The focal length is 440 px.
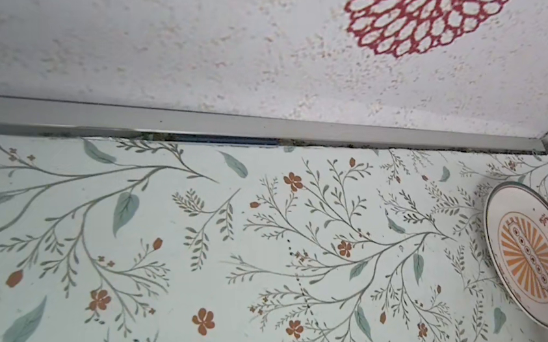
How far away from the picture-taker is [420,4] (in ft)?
1.228

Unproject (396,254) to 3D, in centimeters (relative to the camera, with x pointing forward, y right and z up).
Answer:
(42.5, 12.4, -8.0)

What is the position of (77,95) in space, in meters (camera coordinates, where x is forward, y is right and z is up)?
(0.372, -0.154, 0.055)

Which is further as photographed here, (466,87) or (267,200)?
(466,87)

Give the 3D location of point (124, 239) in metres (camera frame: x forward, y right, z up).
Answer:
(0.323, -0.104, -0.047)

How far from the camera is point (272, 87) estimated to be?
16.93 inches

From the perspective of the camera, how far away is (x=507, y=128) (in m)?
0.648

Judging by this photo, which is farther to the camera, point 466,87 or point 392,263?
point 466,87

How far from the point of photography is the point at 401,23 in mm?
389

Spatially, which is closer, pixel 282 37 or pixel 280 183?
pixel 282 37

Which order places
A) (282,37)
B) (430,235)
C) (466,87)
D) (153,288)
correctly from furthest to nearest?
1. (466,87)
2. (430,235)
3. (282,37)
4. (153,288)

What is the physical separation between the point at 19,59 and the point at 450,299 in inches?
16.62

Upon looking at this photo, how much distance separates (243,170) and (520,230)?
1.241 ft

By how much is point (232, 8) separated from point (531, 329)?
453 mm

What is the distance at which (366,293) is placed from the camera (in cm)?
39.0

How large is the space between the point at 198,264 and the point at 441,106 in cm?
36.9

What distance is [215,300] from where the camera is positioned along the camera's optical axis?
0.330 m

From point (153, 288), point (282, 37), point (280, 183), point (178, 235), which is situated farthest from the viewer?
point (280, 183)

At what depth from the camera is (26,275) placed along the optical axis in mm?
289

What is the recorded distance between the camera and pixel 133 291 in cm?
31.0

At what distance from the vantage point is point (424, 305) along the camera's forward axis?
1.354 feet

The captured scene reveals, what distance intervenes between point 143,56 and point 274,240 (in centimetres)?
17.2

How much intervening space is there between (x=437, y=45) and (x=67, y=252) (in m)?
0.365
